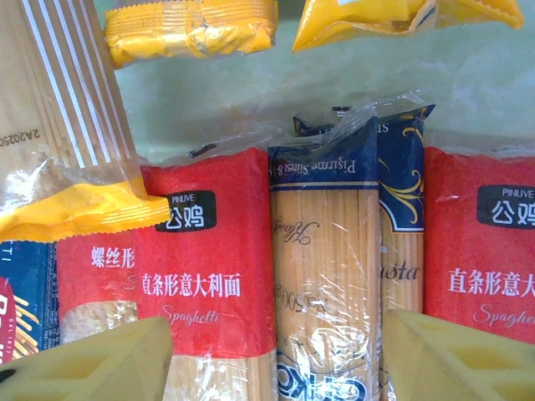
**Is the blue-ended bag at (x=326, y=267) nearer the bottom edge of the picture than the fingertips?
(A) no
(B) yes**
(A) no

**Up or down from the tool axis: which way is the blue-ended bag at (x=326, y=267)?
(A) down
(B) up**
(A) down

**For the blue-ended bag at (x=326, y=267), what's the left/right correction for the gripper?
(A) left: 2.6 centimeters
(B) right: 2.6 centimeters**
(B) right: 2.6 centimeters

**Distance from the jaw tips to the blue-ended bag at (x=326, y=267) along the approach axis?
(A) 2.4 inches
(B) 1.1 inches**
(A) 2.4 inches

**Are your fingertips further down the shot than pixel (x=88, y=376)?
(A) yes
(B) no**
(B) no

